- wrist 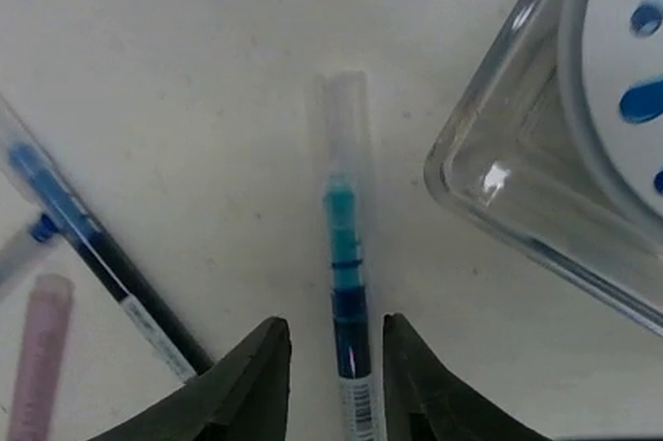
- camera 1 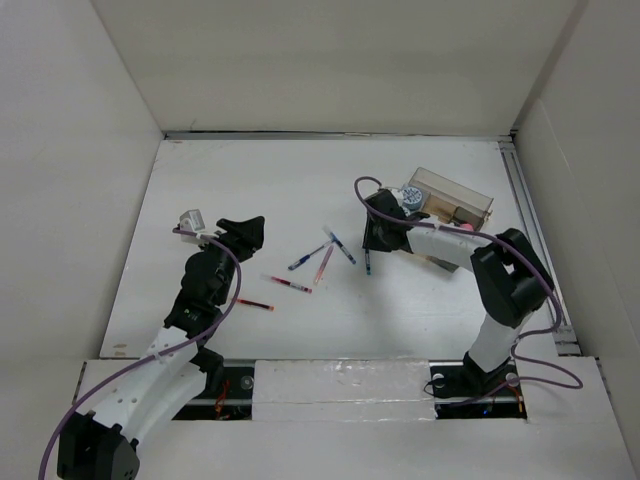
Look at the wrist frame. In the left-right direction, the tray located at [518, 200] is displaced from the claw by 0.047 metres to the right.
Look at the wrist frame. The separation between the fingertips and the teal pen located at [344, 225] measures 0.035 metres.
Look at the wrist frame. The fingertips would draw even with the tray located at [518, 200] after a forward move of 0.034 metres.
